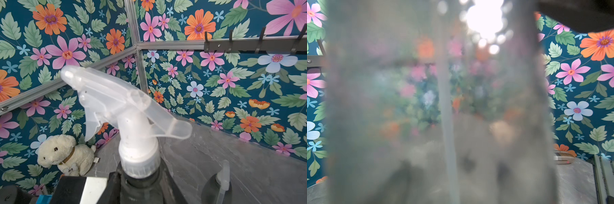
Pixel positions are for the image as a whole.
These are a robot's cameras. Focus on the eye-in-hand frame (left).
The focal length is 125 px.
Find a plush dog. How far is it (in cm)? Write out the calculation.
Pixel: (67, 153)
Endpoints: (41, 144), (91, 165)
Span in the image = sqrt((91 - 41)^2 + (165 - 144)^2) = 54 px
Actual span: about 23.1 cm
Depth = focal length * actual span / span in the image = 125 * 23.1 / 54 = 53.5 cm
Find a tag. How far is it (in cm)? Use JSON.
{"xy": [70, 170], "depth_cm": 54.7}
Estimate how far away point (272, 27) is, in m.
0.37
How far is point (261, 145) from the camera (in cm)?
54.1
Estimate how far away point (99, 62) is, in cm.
59.5
